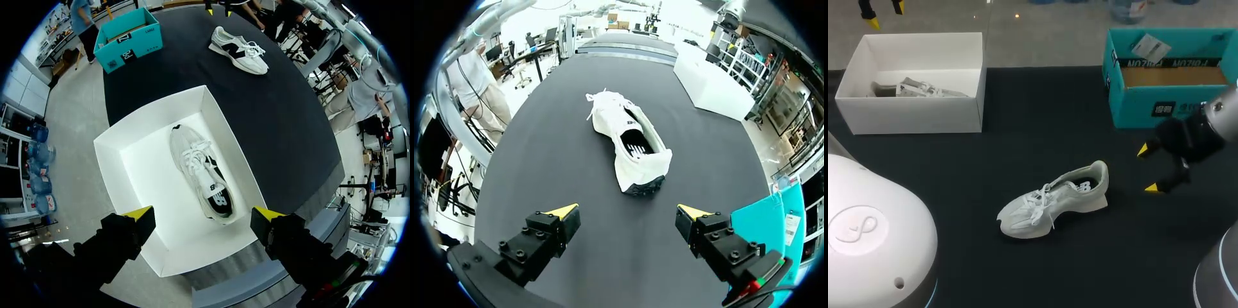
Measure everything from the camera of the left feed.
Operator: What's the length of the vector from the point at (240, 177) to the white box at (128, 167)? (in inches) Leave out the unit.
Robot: 13.3
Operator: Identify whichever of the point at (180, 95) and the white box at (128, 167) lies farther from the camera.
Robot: white box at (128, 167)
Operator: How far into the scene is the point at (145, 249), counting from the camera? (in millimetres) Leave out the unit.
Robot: 250
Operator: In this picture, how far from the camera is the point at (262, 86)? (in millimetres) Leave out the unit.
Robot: 468
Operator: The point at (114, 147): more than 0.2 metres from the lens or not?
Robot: Yes.
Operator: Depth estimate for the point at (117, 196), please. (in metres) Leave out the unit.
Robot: 0.265
